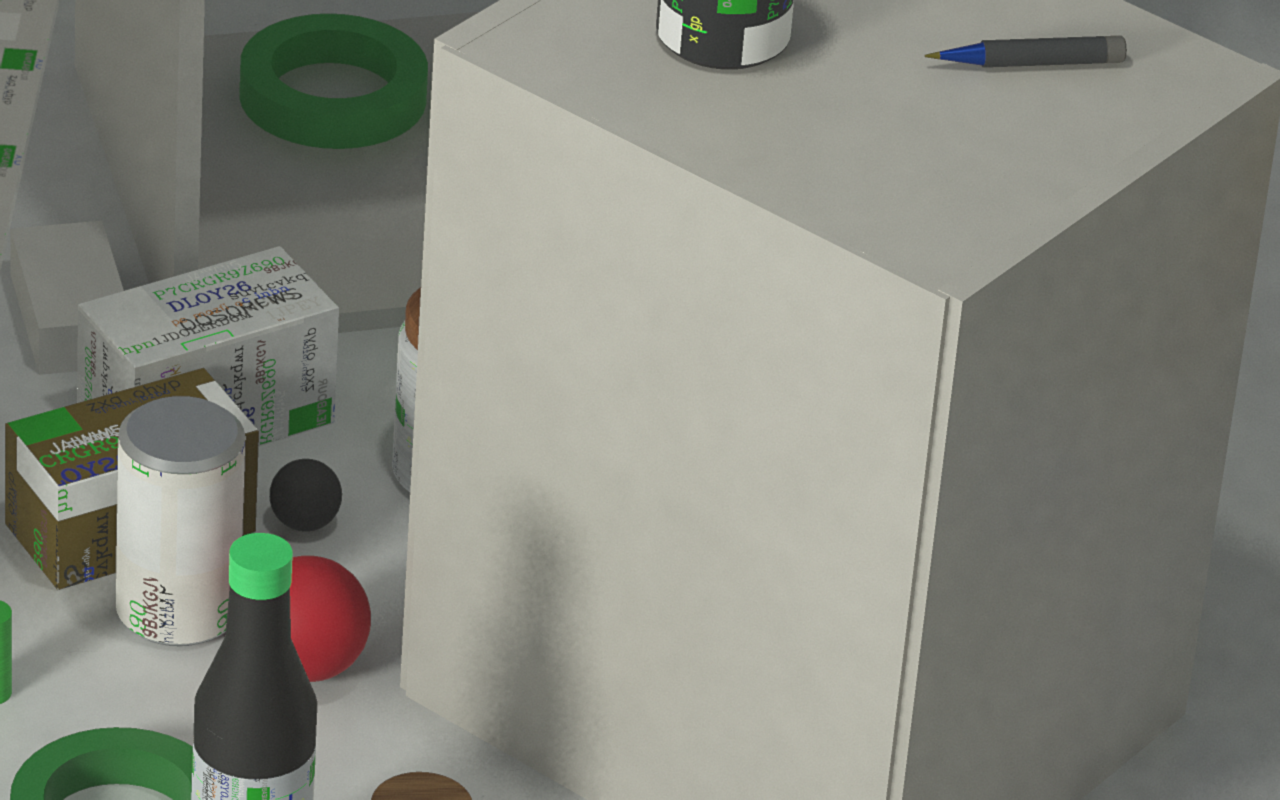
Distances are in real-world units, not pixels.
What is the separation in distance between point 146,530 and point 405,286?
0.355 metres

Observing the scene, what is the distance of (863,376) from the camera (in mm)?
2664

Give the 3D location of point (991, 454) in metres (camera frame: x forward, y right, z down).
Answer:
(2.698, 0.167, 0.026)

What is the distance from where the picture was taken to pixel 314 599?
2.952 metres

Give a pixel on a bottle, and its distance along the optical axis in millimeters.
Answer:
[256, 689], 2727 millimeters

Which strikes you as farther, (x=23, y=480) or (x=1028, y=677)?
(x=23, y=480)

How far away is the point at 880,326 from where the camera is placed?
2.642 meters

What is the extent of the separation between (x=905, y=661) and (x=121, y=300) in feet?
1.958

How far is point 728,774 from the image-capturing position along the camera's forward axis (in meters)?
2.851

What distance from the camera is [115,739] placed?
290.7 cm

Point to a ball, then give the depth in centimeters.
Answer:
[305, 494], 307.3 centimeters

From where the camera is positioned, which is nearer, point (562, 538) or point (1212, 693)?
point (562, 538)

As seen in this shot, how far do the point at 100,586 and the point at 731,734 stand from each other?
1.321 feet

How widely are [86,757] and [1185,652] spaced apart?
1.899 feet

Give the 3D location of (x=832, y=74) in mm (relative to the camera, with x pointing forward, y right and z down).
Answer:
(2757, 94, -158)

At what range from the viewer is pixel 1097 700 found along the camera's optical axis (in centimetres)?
292.0

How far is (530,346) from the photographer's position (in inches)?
110.45

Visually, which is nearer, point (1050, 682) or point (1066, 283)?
point (1066, 283)

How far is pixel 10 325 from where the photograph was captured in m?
3.237
